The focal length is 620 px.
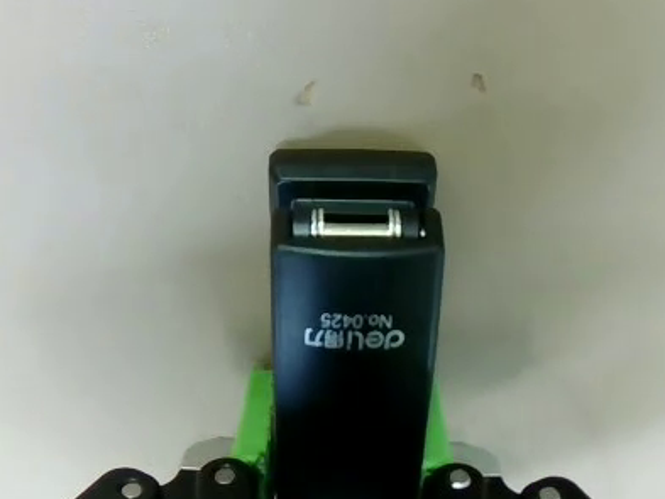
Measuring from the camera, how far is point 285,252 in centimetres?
9.4

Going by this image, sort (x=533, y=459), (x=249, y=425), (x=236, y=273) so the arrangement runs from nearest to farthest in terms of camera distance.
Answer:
(x=249, y=425)
(x=236, y=273)
(x=533, y=459)

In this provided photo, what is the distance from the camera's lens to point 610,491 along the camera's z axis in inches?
7.81

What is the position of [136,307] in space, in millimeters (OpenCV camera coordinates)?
(-50, 15, 152)

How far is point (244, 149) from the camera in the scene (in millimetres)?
124

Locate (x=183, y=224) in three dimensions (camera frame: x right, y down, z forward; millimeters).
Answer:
(-33, -6, 136)

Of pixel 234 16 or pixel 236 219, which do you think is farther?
pixel 236 219

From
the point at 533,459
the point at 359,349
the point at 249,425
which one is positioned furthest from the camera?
the point at 533,459

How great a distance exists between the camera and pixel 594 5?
0.336 ft

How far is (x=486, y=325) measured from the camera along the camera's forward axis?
0.150m

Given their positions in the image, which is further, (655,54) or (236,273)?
(236,273)

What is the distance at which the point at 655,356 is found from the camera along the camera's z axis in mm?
157

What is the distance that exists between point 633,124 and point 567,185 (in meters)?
0.020

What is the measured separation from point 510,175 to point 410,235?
0.040 metres

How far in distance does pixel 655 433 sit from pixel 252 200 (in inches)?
5.92

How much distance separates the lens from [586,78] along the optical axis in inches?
4.39

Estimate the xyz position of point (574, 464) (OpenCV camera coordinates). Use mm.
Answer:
(81, 71, 186)

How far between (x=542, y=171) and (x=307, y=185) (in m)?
0.052

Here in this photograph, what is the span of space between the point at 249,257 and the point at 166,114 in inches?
1.53

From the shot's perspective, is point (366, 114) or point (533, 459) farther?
point (533, 459)

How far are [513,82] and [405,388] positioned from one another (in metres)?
0.061

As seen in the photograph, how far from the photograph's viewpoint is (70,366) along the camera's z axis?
167mm

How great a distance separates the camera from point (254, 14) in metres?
0.107
